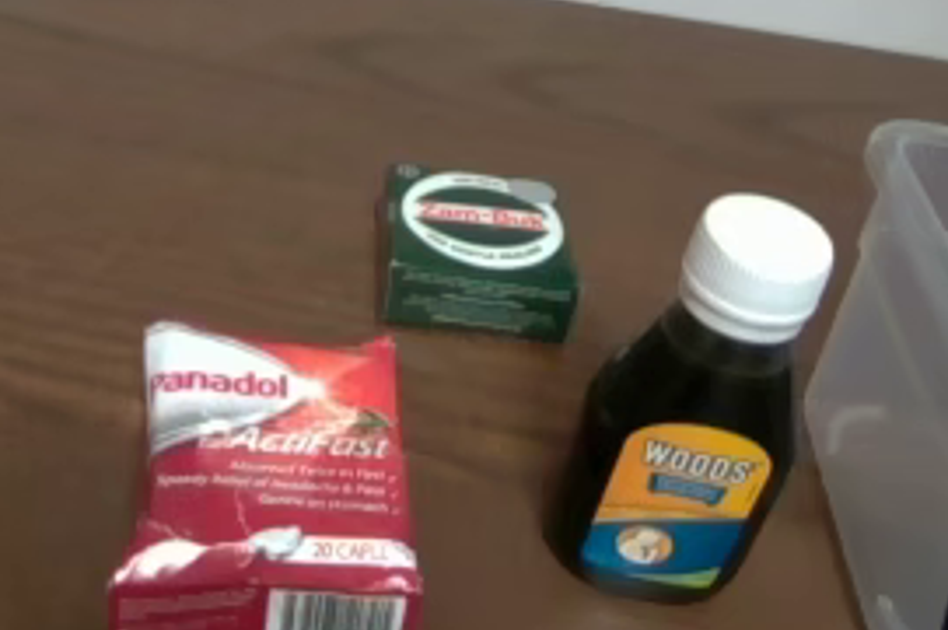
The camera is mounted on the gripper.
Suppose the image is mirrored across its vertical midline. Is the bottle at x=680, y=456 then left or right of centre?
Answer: left
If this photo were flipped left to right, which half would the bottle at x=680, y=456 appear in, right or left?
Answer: left
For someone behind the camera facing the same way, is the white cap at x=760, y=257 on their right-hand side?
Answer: yes
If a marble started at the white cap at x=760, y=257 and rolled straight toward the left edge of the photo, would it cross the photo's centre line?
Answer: yes
